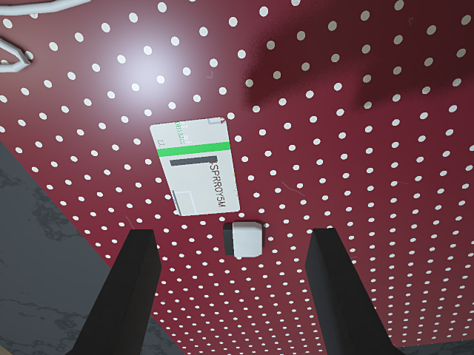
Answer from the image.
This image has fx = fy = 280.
Measure the sideways offset of the card @ (198, 165) from the jaws.
Answer:
left 2.7 centimeters
how much do we shift the wrist sideways to center the fingers on the plug @ (243, 239)
Answer:
right 0.8 centimeters
i need the depth for the plug @ (243, 239)
Answer:
approx. 24.4 centimeters
